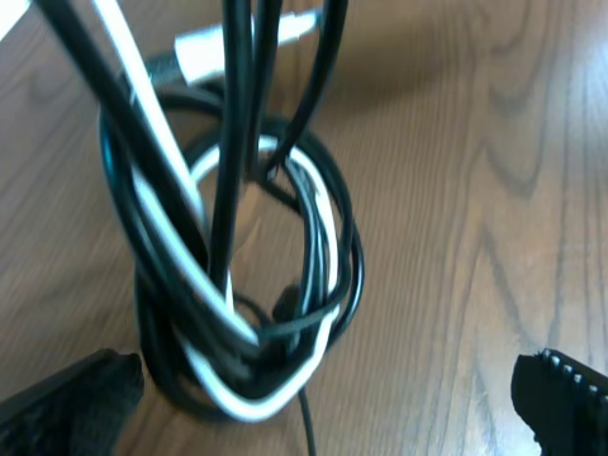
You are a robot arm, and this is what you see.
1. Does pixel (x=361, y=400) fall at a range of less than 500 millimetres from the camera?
Yes
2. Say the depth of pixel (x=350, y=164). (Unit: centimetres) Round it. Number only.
37
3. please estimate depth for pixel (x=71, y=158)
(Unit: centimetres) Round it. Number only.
39
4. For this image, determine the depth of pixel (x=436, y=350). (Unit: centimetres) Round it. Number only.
29
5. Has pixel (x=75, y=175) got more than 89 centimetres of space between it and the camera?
No
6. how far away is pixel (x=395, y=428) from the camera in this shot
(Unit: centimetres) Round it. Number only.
27
